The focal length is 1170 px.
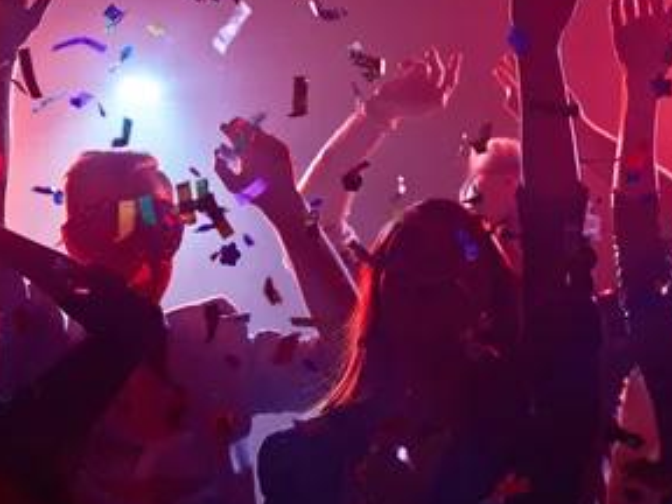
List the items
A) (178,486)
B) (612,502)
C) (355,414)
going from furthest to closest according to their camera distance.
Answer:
(612,502) → (178,486) → (355,414)

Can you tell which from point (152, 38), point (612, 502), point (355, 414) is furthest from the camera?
point (152, 38)

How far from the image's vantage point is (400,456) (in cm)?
200

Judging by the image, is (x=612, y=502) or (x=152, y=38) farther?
(x=152, y=38)

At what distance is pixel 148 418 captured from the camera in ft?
8.67

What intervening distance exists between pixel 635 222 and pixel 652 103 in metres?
0.29

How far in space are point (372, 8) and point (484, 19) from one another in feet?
2.02

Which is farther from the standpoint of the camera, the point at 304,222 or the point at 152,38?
the point at 152,38

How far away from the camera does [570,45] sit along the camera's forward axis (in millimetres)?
6571

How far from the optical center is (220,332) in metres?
2.73

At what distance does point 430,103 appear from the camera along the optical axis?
3.46 metres

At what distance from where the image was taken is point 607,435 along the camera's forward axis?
7.17ft

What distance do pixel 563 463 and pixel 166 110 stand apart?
490 centimetres

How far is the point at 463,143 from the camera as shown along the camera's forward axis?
21.4ft

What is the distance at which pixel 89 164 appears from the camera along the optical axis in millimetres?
2881

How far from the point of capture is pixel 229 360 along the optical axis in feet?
8.90

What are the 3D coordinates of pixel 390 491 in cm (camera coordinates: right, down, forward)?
(9, 40, 197)

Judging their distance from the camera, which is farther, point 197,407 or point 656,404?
point 197,407

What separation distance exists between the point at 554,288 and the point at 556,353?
0.11m

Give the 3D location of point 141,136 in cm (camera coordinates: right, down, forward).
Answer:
(-105, -63, 658)

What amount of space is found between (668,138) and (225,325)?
15.5 feet

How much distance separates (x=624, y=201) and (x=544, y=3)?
0.44 meters

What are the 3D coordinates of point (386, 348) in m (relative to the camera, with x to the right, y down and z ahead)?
(0.09, 0.17, 2.10)
